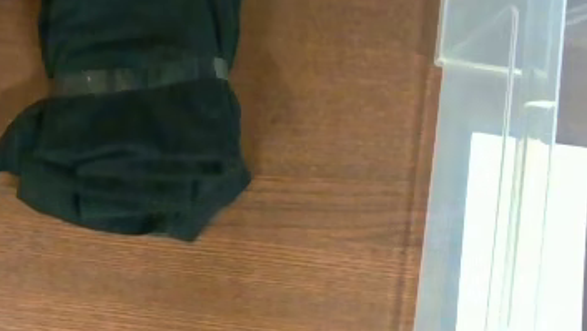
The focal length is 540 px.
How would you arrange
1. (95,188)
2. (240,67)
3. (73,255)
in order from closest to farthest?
(95,188) < (73,255) < (240,67)

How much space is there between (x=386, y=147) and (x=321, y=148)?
4.0cm

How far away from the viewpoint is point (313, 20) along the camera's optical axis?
1.140ft

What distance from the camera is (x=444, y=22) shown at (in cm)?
35.8

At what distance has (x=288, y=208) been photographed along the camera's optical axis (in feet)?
1.074

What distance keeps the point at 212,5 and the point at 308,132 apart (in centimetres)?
9.5

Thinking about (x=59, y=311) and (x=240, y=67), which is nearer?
(x=59, y=311)

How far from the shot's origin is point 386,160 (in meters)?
0.342

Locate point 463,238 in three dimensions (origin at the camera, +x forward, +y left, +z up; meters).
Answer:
(0.332, -0.096, -0.043)

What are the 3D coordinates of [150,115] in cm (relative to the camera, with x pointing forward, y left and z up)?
(27.9, 7.6, 2.7)

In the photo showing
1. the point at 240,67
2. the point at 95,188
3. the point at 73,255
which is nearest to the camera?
the point at 95,188

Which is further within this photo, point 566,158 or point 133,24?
point 566,158

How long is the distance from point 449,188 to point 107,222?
20.1 cm

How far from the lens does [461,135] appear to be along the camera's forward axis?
34.3 centimetres

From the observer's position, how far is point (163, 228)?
11.56 inches

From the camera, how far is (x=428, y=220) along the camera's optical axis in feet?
1.112

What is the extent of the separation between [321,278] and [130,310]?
0.114 m

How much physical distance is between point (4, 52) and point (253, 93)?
15.7 centimetres

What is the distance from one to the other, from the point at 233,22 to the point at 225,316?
0.169m

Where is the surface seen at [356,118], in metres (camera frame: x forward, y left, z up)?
(0.343, -0.037, 0.028)

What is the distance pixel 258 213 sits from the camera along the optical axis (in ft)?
1.062

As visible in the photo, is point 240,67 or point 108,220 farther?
point 240,67

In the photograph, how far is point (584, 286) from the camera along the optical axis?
0.348 meters
